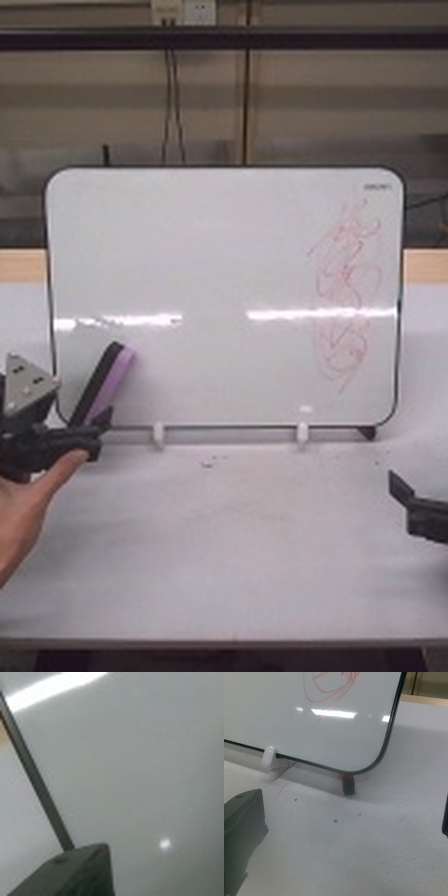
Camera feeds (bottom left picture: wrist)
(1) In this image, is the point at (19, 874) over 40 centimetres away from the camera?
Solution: No.
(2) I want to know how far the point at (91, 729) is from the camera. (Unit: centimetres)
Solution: Approx. 15.8 centimetres.
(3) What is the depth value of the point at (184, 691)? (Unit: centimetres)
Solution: Approx. 15.8 centimetres.
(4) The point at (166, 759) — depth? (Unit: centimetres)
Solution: Approx. 15.8 centimetres.
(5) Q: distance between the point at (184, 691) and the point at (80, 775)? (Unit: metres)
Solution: Approx. 0.041 metres.
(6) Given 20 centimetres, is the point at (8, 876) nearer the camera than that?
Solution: No.
